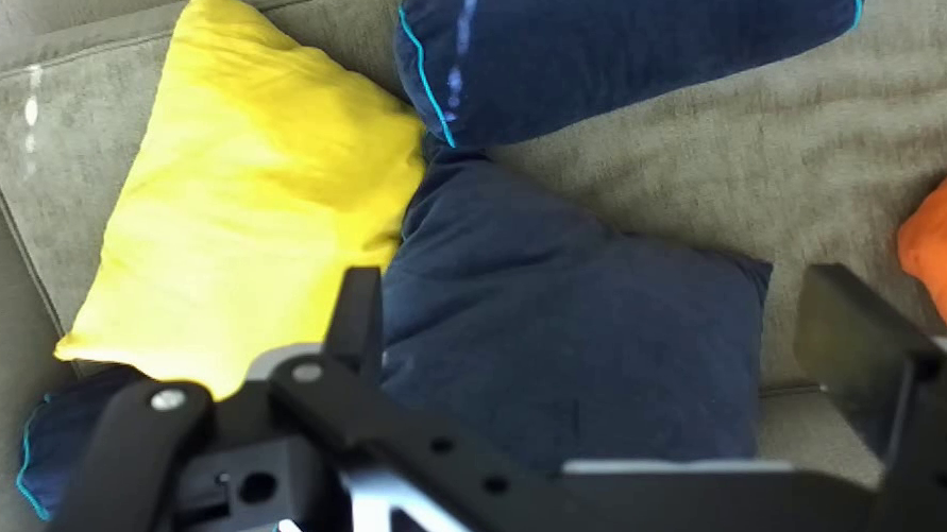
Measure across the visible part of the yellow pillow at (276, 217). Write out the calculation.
Physical span ≈ 28.4 cm
Opposite edges: (133, 164), (389, 259)
Span in pixels = √((389 - 133)² + (259 - 164)²) = 273 px
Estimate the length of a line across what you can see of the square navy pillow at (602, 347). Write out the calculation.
Physical span ≈ 36.4 cm
Opposite edges: (390, 265), (757, 408)
Span in pixels = √((757 - 390)² + (408 - 265)²) = 394 px
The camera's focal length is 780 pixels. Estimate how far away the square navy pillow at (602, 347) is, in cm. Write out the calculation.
Depth = focal length · physical span / span in pixels = 780 · 36.4 / 394 = 72.1 cm
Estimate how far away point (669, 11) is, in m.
0.671
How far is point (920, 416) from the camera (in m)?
0.099
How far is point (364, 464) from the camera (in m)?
0.092
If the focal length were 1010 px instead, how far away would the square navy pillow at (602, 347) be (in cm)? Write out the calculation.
Depth = focal length · physical span / span in pixels = 1010 · 36.4 / 394 = 93.3 cm
